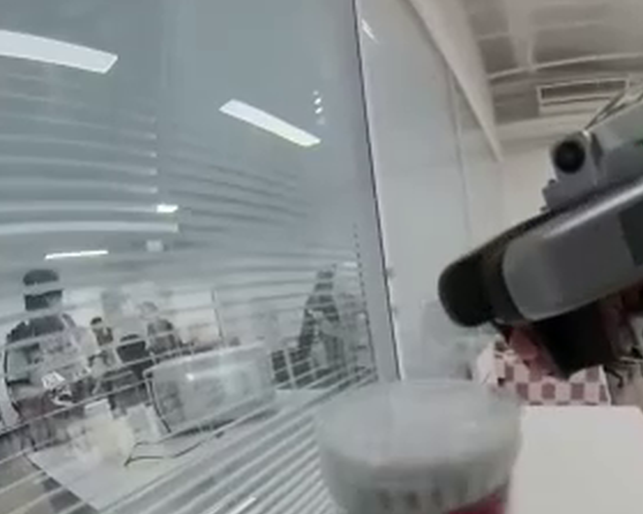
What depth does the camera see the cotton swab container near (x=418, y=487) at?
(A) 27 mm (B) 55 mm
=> (B) 55 mm
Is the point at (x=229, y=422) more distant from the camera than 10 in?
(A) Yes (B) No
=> (A) Yes
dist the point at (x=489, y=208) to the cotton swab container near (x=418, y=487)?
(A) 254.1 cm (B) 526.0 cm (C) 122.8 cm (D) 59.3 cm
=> (A) 254.1 cm
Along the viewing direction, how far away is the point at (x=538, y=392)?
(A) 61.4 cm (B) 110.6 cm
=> (B) 110.6 cm
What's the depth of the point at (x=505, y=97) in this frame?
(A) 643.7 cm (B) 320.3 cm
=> (B) 320.3 cm
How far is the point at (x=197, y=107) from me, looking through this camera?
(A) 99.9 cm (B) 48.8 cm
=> (B) 48.8 cm
